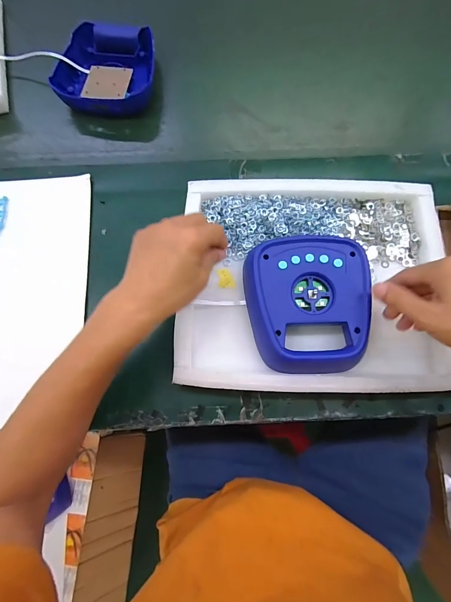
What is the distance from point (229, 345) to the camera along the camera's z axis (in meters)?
0.404

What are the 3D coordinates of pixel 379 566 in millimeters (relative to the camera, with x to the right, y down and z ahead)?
(199, 344, 397)

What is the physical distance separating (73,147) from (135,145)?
0.105 meters

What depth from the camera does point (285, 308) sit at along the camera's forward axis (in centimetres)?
38.1

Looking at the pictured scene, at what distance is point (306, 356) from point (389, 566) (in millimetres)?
317

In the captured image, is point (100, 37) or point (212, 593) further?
point (100, 37)

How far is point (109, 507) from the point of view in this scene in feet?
2.536

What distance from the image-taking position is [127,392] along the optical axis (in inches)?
16.17

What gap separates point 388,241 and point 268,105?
0.319m

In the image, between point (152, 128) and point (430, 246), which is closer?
point (430, 246)

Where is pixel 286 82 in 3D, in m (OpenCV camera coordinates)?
(0.108, -0.389, 0.546)

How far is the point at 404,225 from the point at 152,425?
1.466ft

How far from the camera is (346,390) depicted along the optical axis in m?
0.380

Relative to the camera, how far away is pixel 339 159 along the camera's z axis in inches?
19.78

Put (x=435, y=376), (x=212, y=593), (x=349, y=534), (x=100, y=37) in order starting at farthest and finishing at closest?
(x=100, y=37) → (x=349, y=534) → (x=435, y=376) → (x=212, y=593)

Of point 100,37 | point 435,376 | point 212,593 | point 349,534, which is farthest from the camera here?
point 100,37

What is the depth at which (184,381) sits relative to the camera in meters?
0.382

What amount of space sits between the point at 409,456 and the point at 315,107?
25.10 inches

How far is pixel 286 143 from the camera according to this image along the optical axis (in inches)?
20.41

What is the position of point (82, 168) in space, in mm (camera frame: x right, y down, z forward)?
(-230, -213, 493)

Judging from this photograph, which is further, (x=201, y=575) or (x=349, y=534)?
(x=349, y=534)

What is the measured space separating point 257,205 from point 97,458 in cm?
71.3

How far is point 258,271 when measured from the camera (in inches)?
15.34
